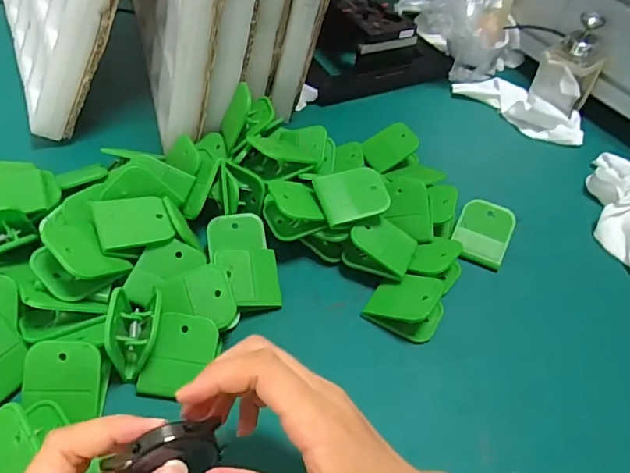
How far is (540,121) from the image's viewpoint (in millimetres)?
573

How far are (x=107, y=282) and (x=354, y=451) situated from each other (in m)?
0.223

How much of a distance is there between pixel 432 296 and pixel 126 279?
8.89 inches

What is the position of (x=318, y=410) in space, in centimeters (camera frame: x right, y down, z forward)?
(0.2, 7.8, 22.2)

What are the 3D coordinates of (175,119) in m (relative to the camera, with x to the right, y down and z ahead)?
(-0.130, -0.109, 0.463)

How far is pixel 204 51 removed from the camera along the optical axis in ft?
1.391

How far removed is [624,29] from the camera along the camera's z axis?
55.3cm

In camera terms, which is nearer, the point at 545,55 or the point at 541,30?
the point at 545,55

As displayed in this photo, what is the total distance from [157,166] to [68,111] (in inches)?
5.29

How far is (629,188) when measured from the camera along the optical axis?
485 mm

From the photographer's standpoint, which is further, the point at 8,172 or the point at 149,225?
the point at 8,172

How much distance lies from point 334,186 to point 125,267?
17.2cm

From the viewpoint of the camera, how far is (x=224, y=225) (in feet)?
1.340

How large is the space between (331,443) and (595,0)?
59.5cm

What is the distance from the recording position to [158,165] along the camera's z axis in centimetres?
42.1

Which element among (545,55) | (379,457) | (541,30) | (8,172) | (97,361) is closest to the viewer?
(379,457)

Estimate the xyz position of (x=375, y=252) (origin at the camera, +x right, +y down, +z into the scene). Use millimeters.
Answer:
(48, 13, 393)

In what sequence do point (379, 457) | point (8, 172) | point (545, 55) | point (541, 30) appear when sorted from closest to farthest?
point (379, 457) → point (8, 172) → point (545, 55) → point (541, 30)

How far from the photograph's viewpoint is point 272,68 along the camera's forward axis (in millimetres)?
498

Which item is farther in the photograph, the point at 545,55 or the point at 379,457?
the point at 545,55

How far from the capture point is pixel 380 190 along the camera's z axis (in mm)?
406

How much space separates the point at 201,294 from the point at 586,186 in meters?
0.402

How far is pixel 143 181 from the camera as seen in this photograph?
1.324 feet
